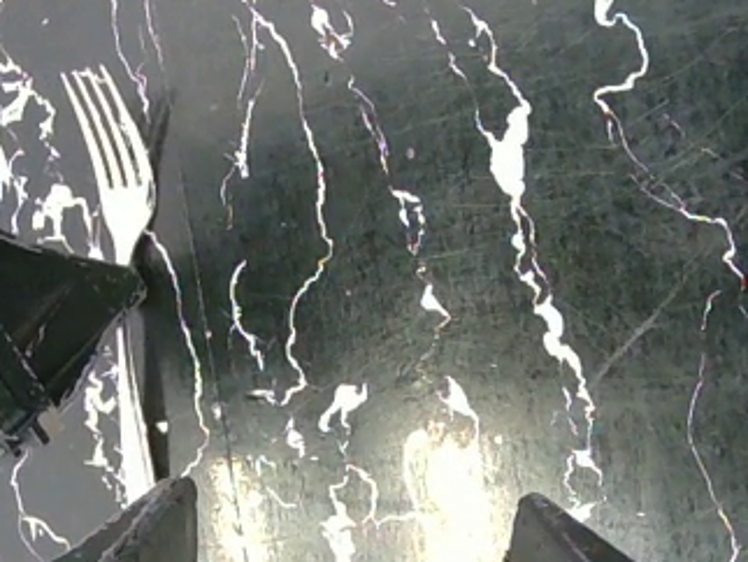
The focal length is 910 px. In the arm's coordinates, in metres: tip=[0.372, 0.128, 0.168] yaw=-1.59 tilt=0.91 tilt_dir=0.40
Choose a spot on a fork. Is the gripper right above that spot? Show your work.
Fork: at (108, 128)
Going straight down, the gripper lands at: (577, 425)
Error right in the image ≈ -0.183 m
Error up in the image ≈ 0.111 m
Image right, in the arm's axes = (cos(yaw), sin(yaw)) = (cos(-1.59), sin(-1.59)) = (-0.019, -1.000)
Image up, in the arm's axes = (-sin(yaw), cos(yaw)) = (1.000, -0.019)
Move = error right * image right + error up * image up = -0.183 * (-0.019, -1.000) + 0.111 * (1.000, -0.019) = (0.114, 0.181) m
Goal = tip + move = (0.372, 0.128) + (0.114, 0.181) = (0.486, 0.309) m
Length of the move = sqrt(0.114^2 + 0.181^2) = 0.214 m
Lined up (within 0.02 m)? 0.214 >= 0.02, so no
